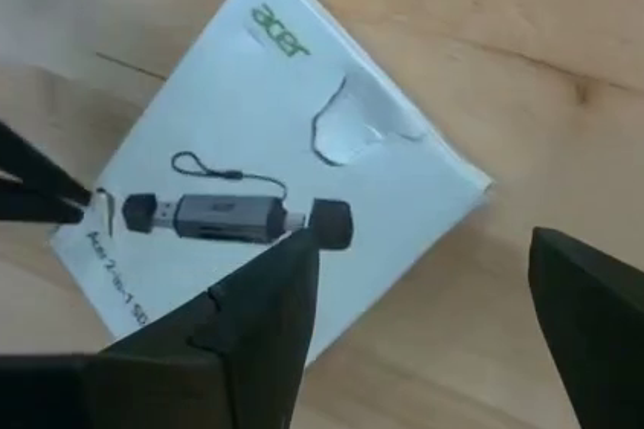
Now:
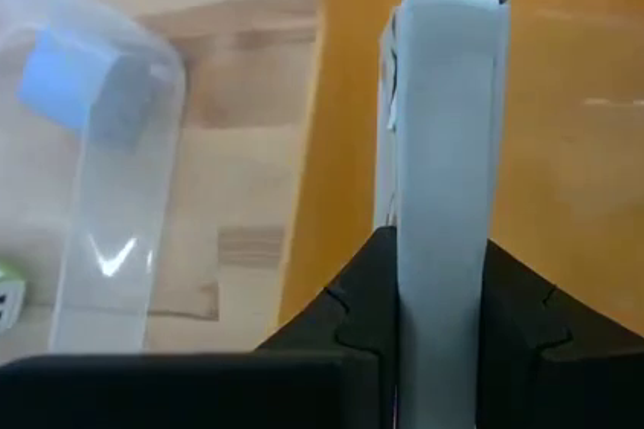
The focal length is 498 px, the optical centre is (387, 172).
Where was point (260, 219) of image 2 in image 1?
out of view
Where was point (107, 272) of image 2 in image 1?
out of view
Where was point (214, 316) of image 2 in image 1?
out of view
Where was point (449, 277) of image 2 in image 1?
moved
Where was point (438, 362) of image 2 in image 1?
moved
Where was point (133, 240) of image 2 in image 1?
out of view
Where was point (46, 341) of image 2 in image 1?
out of view
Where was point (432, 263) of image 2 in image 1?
moved
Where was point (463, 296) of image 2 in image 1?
moved
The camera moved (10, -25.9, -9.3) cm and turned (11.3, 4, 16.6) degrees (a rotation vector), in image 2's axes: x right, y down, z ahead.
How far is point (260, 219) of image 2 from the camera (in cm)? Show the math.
Same point in image 1: out of view, so can't triangulate
Depth ≈ 22.4 cm
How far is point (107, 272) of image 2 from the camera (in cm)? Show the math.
Same point in image 1: out of view, so can't triangulate
Depth ≈ 24.4 cm
